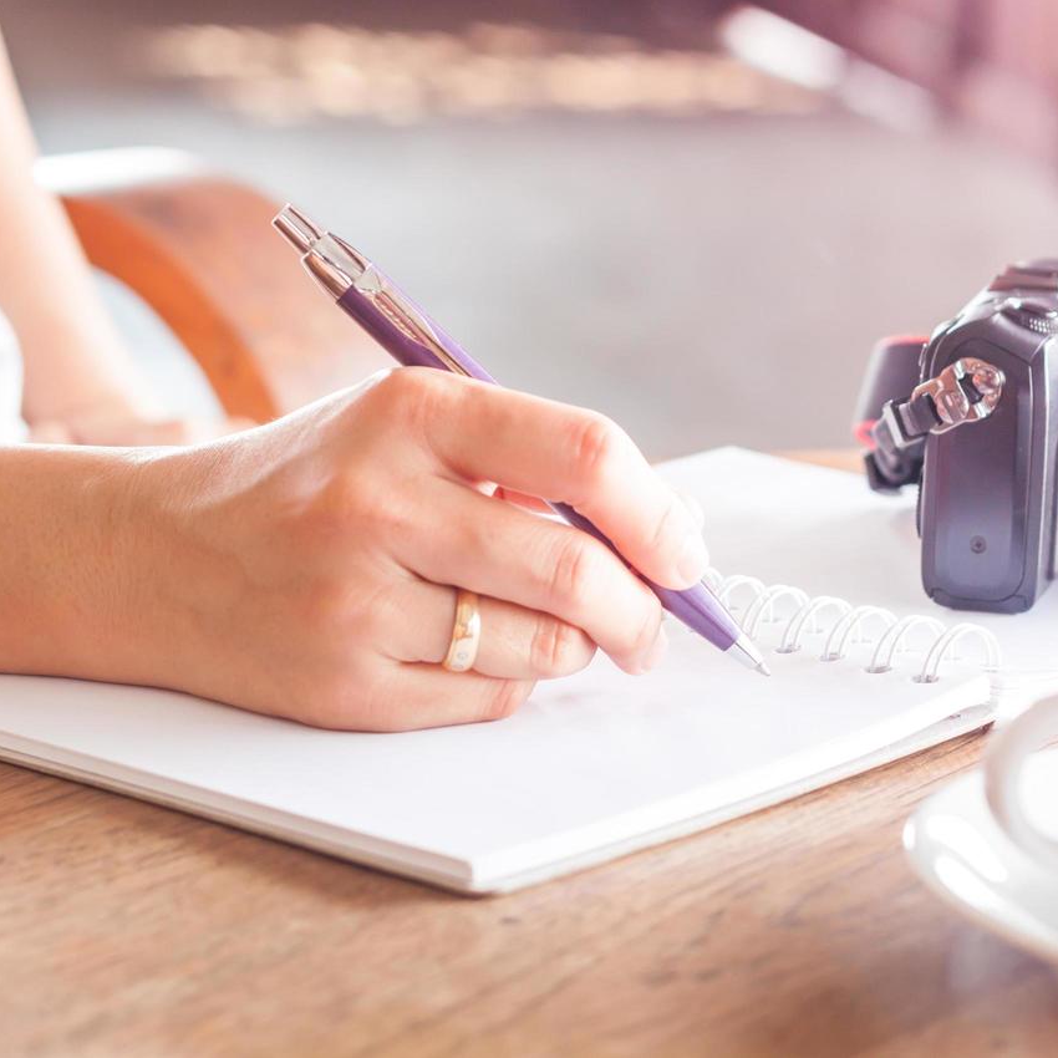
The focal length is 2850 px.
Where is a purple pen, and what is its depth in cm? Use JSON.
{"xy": [449, 356], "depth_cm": 56.2}
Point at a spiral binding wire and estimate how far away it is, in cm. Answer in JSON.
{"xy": [845, 626], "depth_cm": 58.2}
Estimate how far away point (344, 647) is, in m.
0.535
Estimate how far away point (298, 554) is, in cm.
54.1
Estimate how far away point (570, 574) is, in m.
0.537
